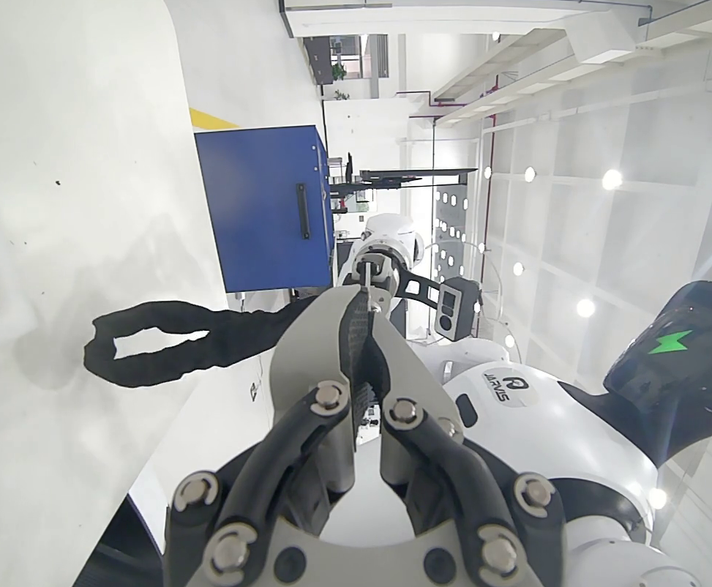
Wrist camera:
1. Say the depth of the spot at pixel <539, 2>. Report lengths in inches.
156.6
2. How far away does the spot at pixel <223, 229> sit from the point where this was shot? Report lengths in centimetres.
92.9
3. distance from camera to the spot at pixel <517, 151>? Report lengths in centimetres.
625.3
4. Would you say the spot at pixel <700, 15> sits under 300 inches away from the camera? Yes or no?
yes
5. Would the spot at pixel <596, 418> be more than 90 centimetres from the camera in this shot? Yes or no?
no
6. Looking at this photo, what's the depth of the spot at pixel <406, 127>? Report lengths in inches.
272.7
